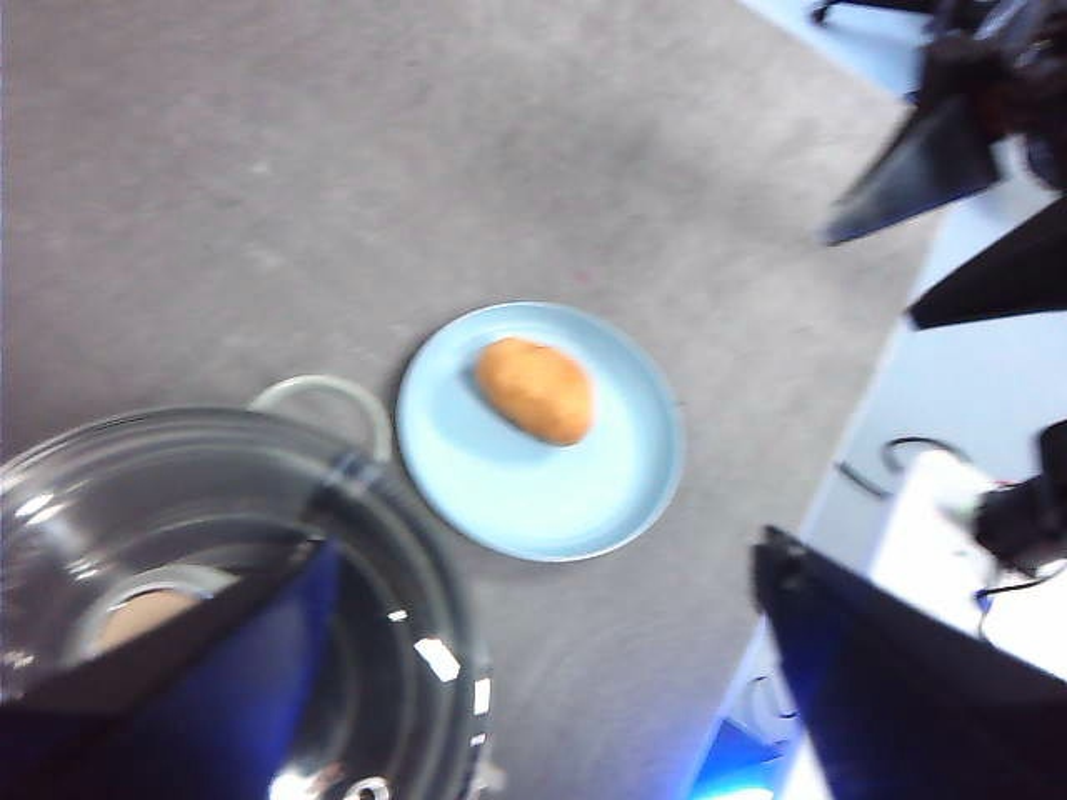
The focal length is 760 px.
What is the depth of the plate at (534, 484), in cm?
53.8
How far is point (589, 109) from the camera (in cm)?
71.2
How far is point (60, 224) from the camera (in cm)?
53.5
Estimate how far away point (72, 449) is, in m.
0.339
